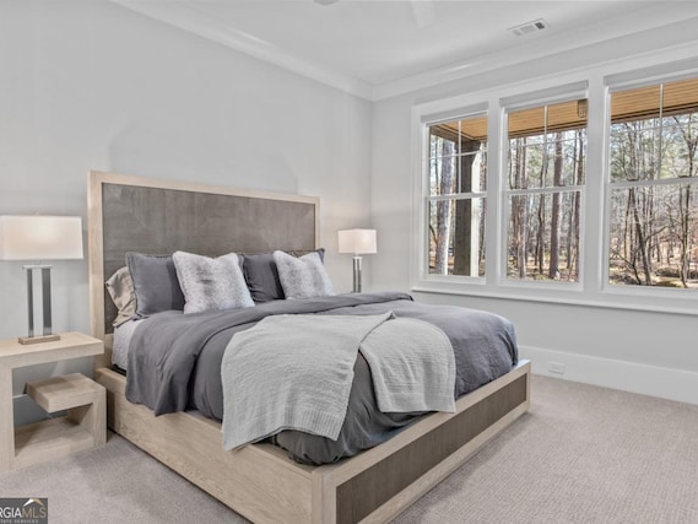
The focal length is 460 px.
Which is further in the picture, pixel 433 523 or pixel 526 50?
pixel 526 50

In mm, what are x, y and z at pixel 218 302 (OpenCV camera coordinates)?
(-820, 256, 2917)

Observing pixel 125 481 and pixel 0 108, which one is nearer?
pixel 125 481

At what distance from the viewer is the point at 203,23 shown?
359cm

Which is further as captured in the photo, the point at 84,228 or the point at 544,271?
the point at 544,271

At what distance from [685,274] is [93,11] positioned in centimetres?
458

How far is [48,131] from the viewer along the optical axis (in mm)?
2891

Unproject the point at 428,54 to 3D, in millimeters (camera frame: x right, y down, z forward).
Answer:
(744, -1928, 4234)

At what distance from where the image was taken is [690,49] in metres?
3.21

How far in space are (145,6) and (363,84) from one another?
92.4 inches

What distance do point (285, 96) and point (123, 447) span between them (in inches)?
126

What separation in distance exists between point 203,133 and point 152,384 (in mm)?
2173

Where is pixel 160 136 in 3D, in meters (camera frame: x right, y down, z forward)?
(-1.40, -0.93, 3.44)

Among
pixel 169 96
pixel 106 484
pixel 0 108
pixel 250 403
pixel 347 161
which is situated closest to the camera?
pixel 250 403

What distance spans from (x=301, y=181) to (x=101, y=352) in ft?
8.19

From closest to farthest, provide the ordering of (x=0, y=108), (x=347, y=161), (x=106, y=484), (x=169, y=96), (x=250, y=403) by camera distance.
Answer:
(x=250, y=403)
(x=106, y=484)
(x=0, y=108)
(x=169, y=96)
(x=347, y=161)

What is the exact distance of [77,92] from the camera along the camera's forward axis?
3023 millimetres

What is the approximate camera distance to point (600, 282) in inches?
145

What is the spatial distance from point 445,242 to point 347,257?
1.07 meters

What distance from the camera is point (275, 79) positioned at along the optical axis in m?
4.23

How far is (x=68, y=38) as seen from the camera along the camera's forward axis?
297cm

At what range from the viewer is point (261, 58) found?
161 inches

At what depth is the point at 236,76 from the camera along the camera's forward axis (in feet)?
12.8
